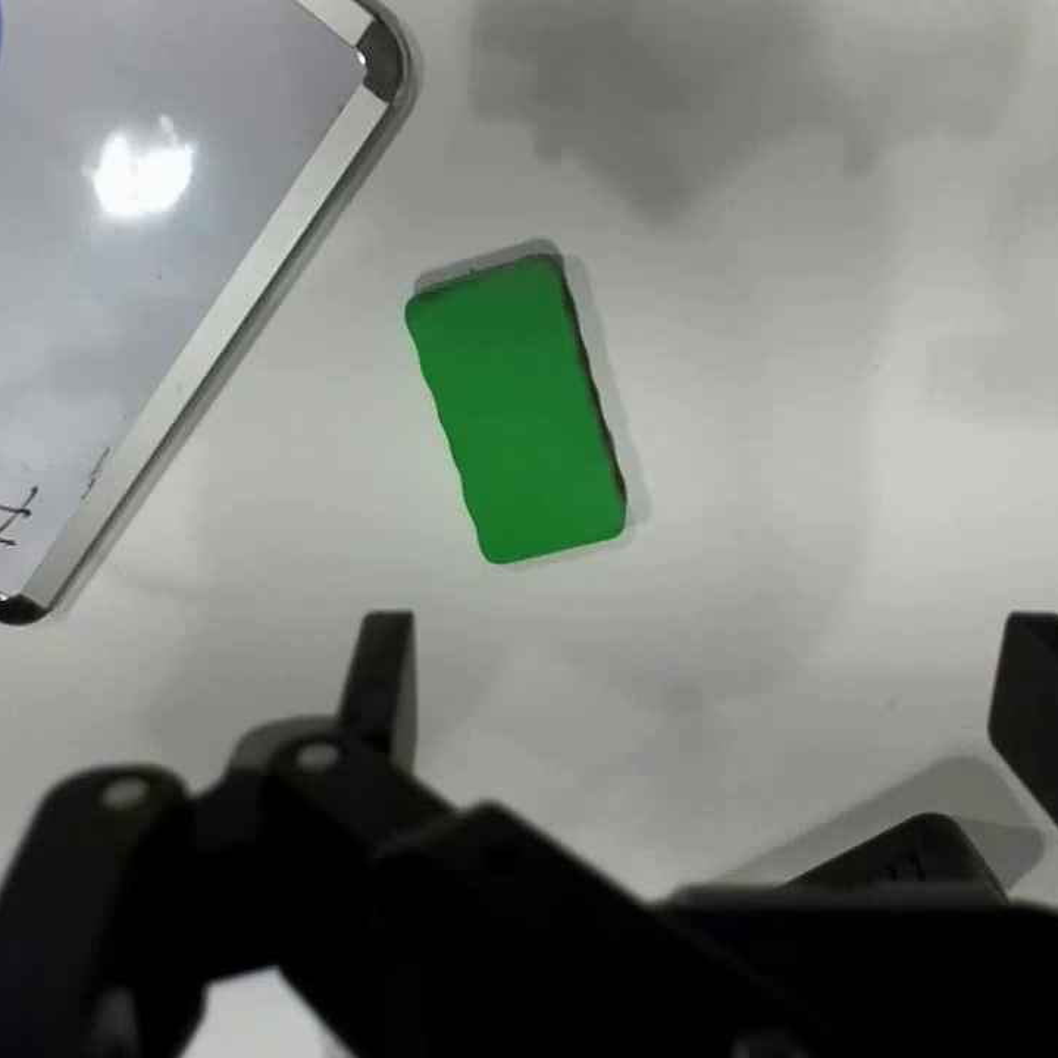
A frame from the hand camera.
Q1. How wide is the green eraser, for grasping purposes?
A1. 5.4 centimeters.

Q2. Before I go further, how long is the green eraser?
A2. 10.2 centimeters.

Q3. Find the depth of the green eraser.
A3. 37.0 centimeters.

